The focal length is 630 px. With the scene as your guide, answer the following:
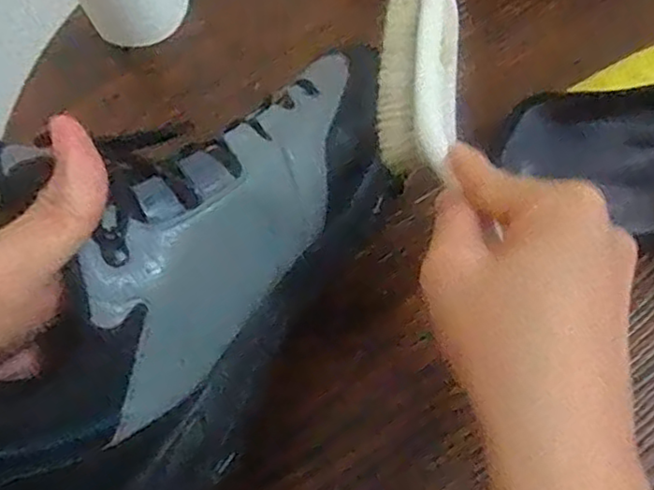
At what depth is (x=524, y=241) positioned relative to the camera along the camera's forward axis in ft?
0.69

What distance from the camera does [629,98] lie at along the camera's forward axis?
385 mm

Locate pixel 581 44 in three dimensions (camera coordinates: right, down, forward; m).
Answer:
(0.188, -0.147, 0.453)

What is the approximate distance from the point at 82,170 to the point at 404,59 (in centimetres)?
16.7

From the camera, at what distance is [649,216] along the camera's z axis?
1.156 ft

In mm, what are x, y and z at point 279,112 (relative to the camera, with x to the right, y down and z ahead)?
(-20, -60, 303)

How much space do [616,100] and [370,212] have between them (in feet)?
0.64

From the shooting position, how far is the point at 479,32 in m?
0.47

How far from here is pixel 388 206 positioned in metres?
0.32

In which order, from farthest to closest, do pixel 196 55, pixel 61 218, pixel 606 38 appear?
pixel 196 55 > pixel 606 38 > pixel 61 218

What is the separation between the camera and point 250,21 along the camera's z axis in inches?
20.26

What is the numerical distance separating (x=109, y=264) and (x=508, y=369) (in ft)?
0.50

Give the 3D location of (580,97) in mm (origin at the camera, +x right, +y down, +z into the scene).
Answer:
(162, -93, 388)

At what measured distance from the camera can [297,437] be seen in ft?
1.11

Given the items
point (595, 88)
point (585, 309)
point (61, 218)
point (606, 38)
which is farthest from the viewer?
point (606, 38)

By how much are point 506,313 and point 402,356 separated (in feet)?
0.49

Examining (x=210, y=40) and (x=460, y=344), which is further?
(x=210, y=40)

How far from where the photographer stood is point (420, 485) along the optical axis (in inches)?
12.24

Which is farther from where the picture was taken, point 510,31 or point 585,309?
point 510,31

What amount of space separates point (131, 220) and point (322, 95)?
11.3 cm

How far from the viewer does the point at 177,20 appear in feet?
1.68

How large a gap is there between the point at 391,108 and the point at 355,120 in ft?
0.06

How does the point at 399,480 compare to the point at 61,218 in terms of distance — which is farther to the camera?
the point at 399,480
